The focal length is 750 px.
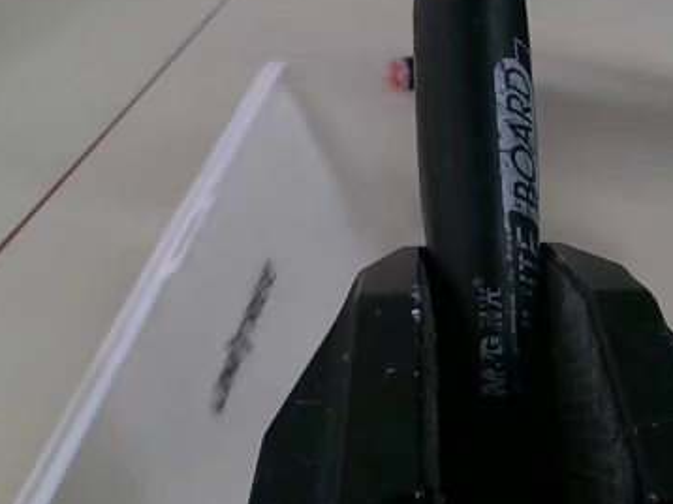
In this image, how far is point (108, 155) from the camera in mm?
356

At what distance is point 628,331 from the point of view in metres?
0.07

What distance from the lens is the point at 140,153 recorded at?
0.36 meters

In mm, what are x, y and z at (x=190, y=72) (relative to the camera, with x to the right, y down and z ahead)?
(-78, -97, 404)

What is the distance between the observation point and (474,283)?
0.285ft

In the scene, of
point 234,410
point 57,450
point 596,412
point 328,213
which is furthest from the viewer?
point 328,213

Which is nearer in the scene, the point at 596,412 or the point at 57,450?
the point at 596,412

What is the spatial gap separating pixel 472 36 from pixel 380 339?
0.155 ft

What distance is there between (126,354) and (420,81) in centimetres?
10.4

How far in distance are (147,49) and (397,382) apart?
0.39 m

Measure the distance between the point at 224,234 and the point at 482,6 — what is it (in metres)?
0.13

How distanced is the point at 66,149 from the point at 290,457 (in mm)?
323

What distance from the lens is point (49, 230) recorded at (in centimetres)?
32.4

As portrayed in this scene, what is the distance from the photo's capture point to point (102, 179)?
34.5 cm

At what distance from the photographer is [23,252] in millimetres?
315

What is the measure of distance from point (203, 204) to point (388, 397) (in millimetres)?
149

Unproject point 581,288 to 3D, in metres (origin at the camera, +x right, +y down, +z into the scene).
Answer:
(0.025, 0.004, 0.074)

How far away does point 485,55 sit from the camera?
95 millimetres

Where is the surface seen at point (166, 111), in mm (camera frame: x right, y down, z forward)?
(-85, -71, 380)

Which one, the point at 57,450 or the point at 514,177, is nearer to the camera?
the point at 514,177

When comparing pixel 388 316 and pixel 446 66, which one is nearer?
pixel 388 316

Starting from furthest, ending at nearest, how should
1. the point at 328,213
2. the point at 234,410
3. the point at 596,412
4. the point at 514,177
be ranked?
the point at 328,213 > the point at 234,410 > the point at 514,177 > the point at 596,412

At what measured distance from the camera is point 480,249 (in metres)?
0.09
